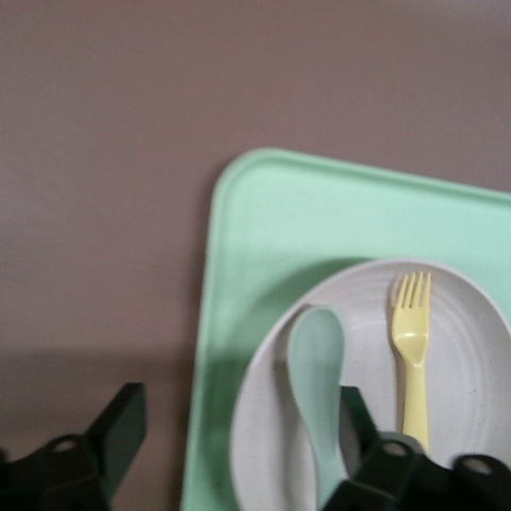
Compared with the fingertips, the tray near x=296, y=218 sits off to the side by 3cm right.
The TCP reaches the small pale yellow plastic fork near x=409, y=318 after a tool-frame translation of 10cm right, 2cm up and 9cm forward.
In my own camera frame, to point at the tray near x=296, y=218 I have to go up.
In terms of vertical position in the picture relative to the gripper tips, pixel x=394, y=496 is further down.
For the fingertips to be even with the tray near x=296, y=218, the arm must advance 9cm.
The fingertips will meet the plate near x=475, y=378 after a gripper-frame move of 15cm right, 3cm down and 11cm forward.
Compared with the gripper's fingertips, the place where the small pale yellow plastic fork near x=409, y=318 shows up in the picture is higher.
